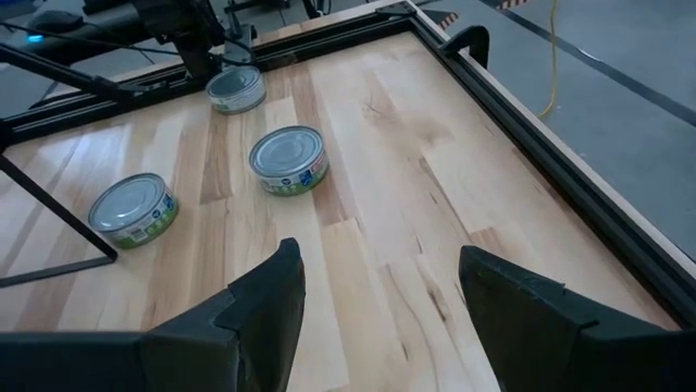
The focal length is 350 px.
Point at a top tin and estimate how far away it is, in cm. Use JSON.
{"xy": [286, 151], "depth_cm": 39.5}
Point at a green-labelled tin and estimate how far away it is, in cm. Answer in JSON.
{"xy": [134, 210], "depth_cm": 37.5}
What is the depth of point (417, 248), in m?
0.32
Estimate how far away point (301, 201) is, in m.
0.38
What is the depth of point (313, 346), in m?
0.28
